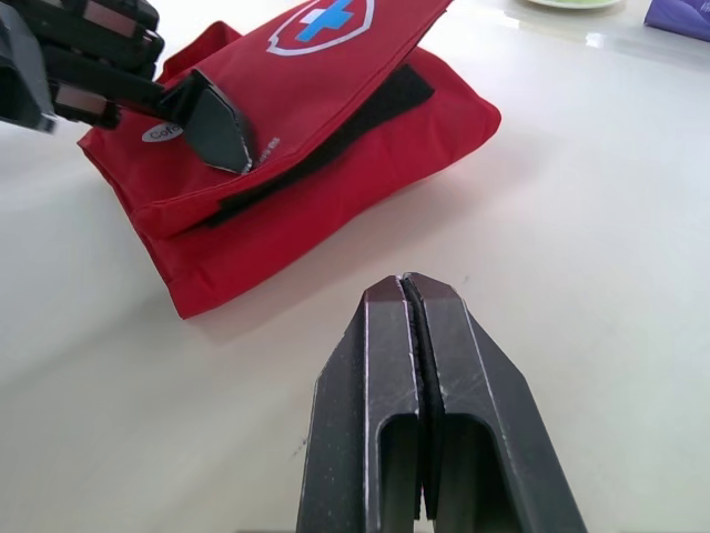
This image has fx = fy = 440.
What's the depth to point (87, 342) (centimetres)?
roughly 17.8 cm
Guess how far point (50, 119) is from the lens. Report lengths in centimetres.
roughly 13.5 cm
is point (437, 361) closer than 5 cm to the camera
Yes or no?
no
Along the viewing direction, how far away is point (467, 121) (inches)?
roughly 8.3 in
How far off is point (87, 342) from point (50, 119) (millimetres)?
roughly 90 mm
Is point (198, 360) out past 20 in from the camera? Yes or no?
no
